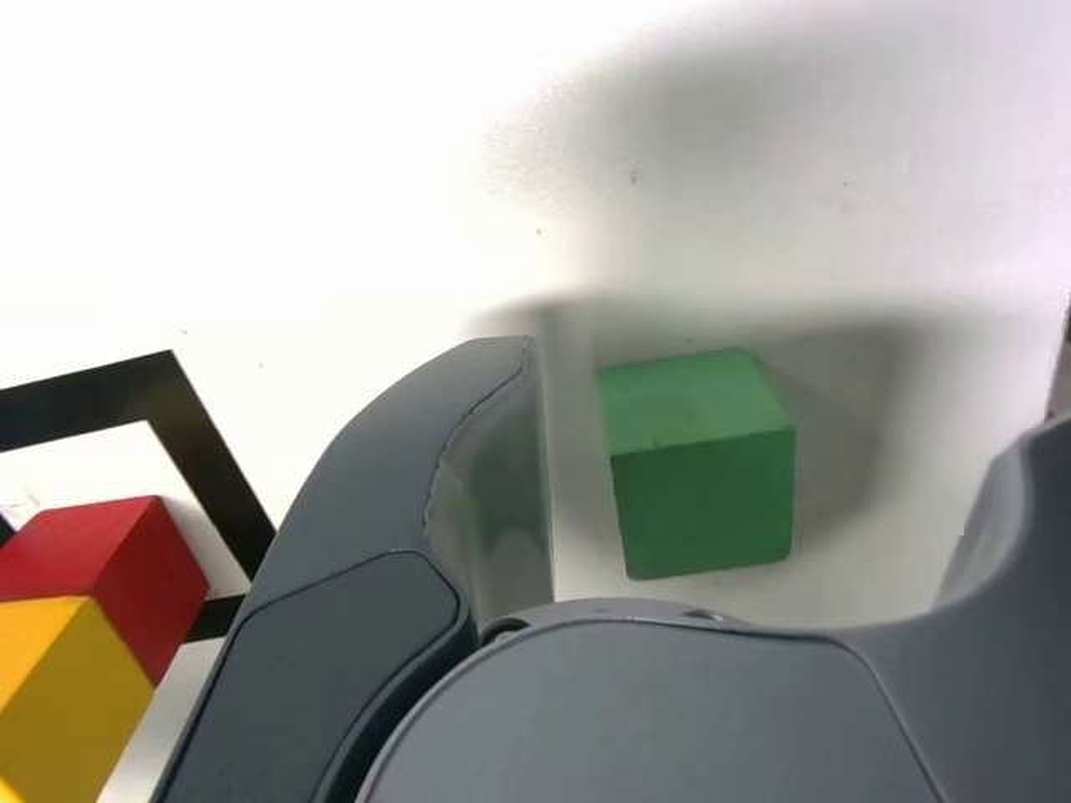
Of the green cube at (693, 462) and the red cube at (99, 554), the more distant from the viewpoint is the red cube.
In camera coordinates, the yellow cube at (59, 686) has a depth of 15.2 centimetres.
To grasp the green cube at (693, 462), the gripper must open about 4.0 centimetres.
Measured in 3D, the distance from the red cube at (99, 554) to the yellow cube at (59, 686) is 3.5 centimetres.
